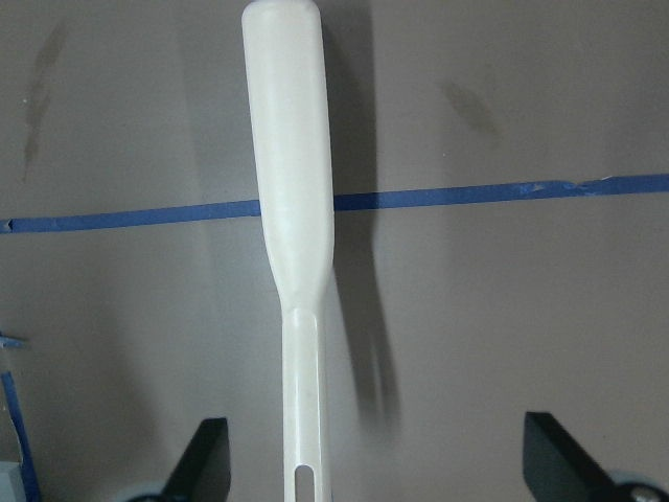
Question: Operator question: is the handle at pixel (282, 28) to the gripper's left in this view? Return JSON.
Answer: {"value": true}

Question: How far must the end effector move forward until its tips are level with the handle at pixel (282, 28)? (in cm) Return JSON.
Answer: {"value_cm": 8.5}

